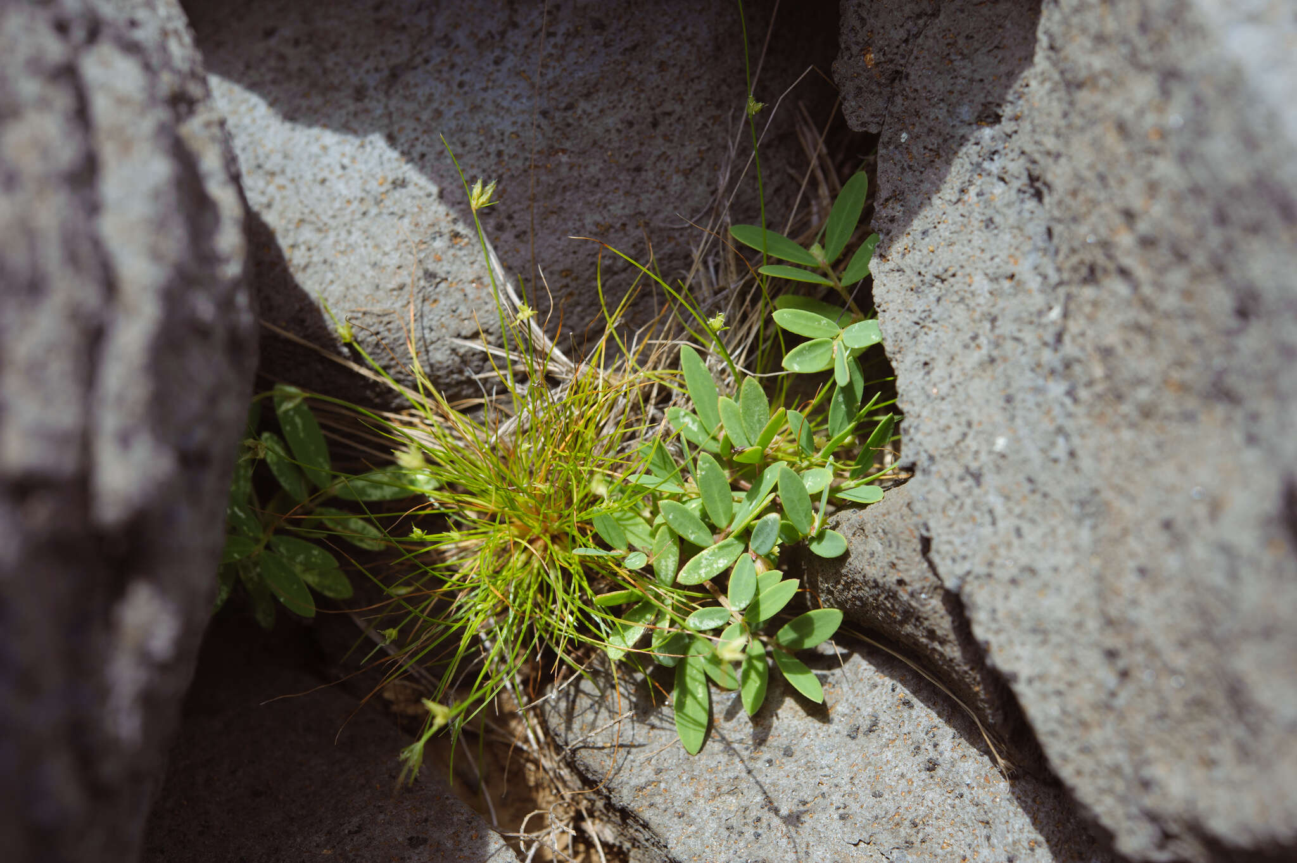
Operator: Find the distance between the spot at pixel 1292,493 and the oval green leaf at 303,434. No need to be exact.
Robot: 296 millimetres
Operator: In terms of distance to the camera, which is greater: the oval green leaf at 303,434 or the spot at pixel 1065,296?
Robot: the oval green leaf at 303,434
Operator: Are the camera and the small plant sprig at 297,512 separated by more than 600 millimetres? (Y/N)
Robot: N
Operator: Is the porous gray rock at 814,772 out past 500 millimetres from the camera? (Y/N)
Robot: N
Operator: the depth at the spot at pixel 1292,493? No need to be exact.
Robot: 188 millimetres
